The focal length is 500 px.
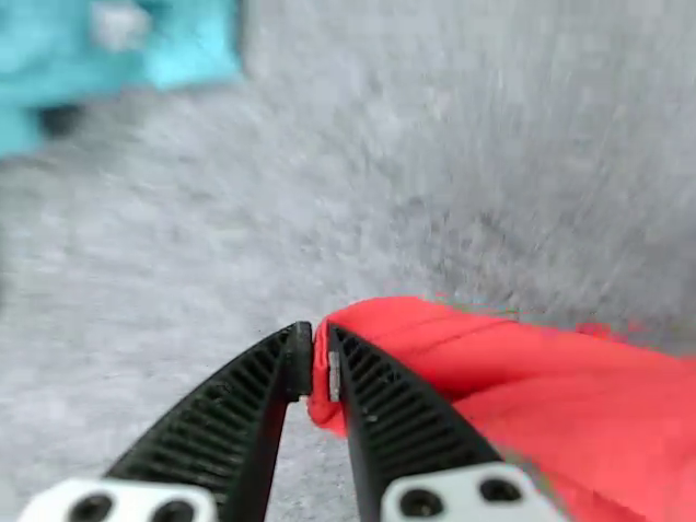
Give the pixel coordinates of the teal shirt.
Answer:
[108, 55]

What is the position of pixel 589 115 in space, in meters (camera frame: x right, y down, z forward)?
(0.093, -0.056, 0.196)

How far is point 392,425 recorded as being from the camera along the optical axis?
0.09m

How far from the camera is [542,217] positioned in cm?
20.3

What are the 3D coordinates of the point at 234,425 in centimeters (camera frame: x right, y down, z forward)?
(-2.1, 3.0, 9.2)

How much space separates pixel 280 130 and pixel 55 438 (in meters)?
0.16

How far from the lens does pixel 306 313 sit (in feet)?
0.67

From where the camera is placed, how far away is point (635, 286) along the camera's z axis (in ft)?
0.69

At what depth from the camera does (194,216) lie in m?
0.19

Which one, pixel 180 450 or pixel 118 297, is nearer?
pixel 180 450

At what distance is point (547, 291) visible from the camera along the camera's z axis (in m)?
0.21

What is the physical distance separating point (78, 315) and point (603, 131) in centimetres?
21.8

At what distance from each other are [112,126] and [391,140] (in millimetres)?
104

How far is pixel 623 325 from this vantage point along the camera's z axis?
21.5 centimetres

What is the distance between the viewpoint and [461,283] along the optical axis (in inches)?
8.11

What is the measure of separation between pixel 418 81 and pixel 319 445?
15.4 cm

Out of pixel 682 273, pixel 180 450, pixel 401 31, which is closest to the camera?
pixel 180 450
